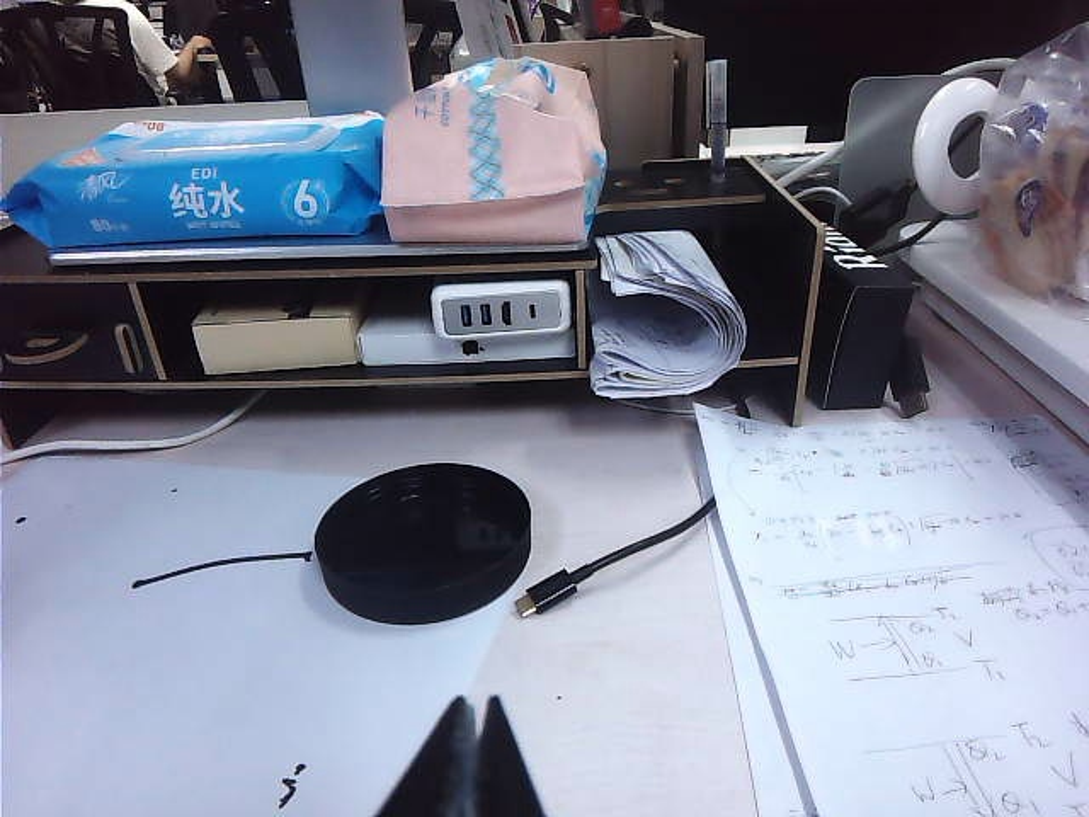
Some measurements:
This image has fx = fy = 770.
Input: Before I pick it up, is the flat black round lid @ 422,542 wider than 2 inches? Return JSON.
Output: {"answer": true}
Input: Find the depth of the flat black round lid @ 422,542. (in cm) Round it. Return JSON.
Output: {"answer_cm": 37}
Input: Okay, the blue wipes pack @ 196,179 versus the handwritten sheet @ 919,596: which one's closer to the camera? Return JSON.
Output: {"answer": "handwritten sheet"}
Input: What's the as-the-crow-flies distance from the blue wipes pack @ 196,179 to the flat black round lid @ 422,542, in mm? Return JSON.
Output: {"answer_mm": 226}
